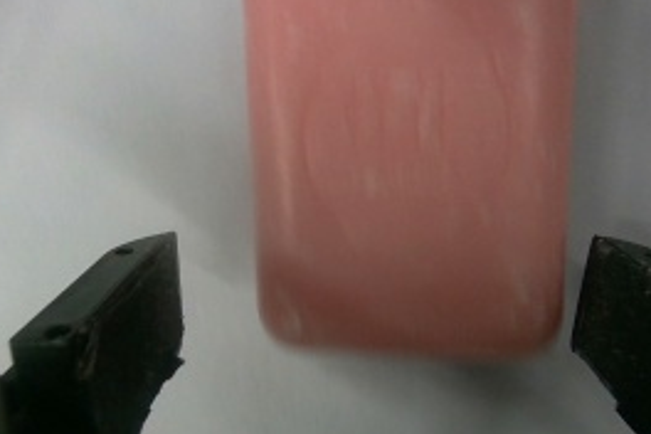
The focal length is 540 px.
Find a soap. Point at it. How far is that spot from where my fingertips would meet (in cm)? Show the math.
Where the fingertips would meet: pixel (367, 274), depth ≈ 11.2 cm
Soap: pixel (408, 144), depth ≈ 8.3 cm
Forward = object depth − fingertip depth = 8.3 − 11.2 = -2.9 cm
Right of the fingertips ≈ 0.4 cm
Down from the fingertips ≈ -2.2 cm
Distance = √(forward² + right² + down²) = √((-2.9)² + 0.4² + (-2.2)²) = 3.7 cm
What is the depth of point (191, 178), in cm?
12.0
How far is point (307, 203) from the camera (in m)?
0.09
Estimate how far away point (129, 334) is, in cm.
7.5
